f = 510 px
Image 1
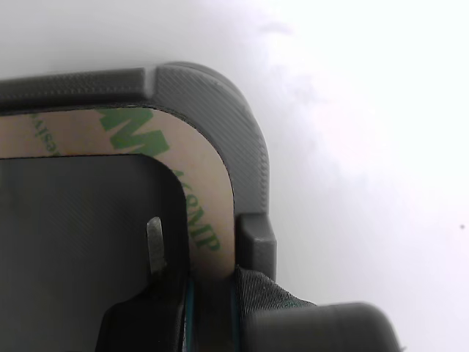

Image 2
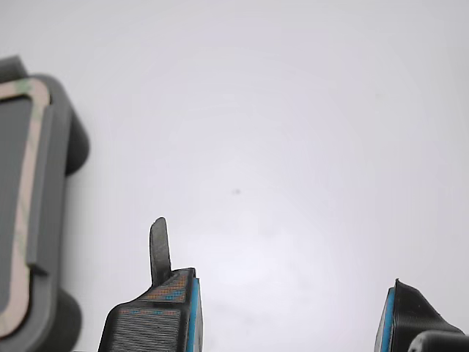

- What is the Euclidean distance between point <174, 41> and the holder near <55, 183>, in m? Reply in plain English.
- Straight line: 0.164 m.
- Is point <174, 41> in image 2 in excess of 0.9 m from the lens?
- Nope.
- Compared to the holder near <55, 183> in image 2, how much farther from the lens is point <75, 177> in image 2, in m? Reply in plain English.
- 0.067 m.
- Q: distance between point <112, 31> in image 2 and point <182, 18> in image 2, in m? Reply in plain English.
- My estimate is 0.057 m.
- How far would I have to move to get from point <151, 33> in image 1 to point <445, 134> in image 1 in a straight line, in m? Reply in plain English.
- They're about 0.129 m apart.
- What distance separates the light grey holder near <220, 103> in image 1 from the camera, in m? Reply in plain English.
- It's about 0.142 m away.
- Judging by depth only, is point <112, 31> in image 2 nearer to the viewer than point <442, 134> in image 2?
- Nope.
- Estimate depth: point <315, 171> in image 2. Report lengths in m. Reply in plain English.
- Around 0.316 m.
